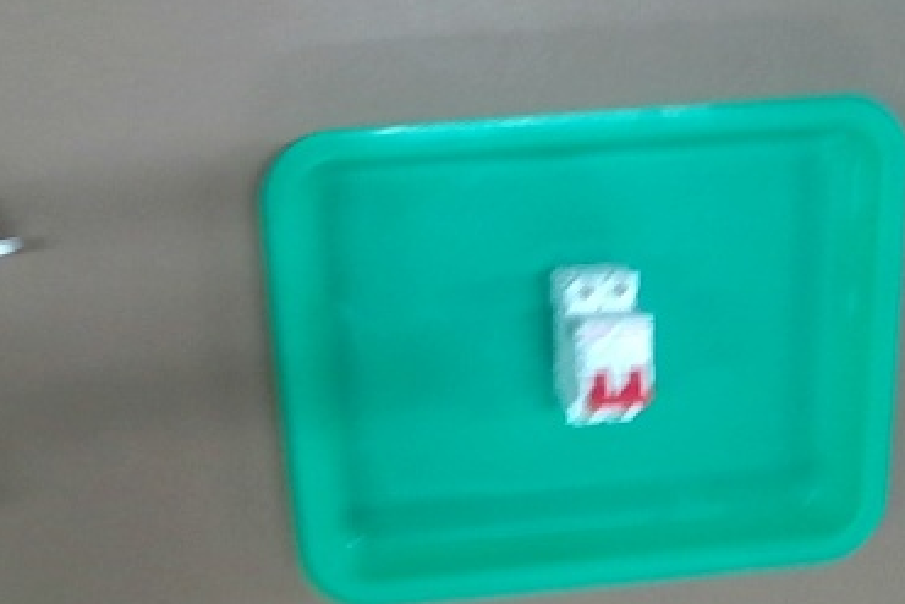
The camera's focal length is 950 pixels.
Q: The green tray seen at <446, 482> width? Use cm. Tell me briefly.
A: The estimated width of the green tray seen at <446, 482> is 33.4 cm.
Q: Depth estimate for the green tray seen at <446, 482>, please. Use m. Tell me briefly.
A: The depth of the green tray seen at <446, 482> is 0.546 m.
